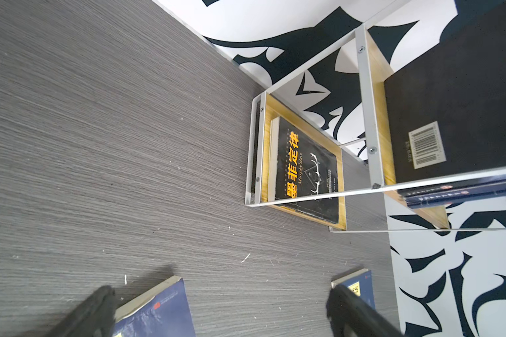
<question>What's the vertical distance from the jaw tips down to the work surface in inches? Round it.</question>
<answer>8</answer>
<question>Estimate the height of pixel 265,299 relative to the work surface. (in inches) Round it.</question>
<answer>0</answer>
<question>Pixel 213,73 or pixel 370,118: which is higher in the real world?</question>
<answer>pixel 370,118</answer>
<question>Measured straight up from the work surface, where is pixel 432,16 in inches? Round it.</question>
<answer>10</answer>
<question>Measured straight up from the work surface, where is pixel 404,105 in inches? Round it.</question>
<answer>9</answer>
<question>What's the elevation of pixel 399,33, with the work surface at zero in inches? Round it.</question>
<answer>9</answer>
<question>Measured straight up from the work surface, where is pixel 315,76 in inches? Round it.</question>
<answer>3</answer>
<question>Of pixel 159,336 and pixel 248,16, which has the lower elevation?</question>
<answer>pixel 159,336</answer>
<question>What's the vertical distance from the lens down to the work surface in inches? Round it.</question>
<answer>11</answer>
